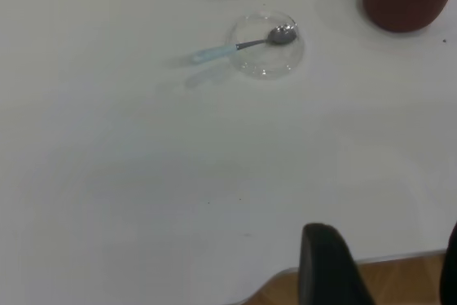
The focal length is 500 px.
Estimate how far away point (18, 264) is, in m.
0.45
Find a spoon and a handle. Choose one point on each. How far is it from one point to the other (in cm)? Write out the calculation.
Spoon: pixel (282, 36), depth ≈ 57.3 cm
Handle: pixel (208, 55), depth ≈ 55.9 cm
Difference across the image ≈ 8.8 cm
Depth difference = 57.3 - 55.9 = 1.4 cm
Straight-line distance = √(difference across the image² + depth difference²) = √(8.8² + 1.4²) = 8.9 cm
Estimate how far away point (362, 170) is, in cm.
50.8
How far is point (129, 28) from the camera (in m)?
0.57
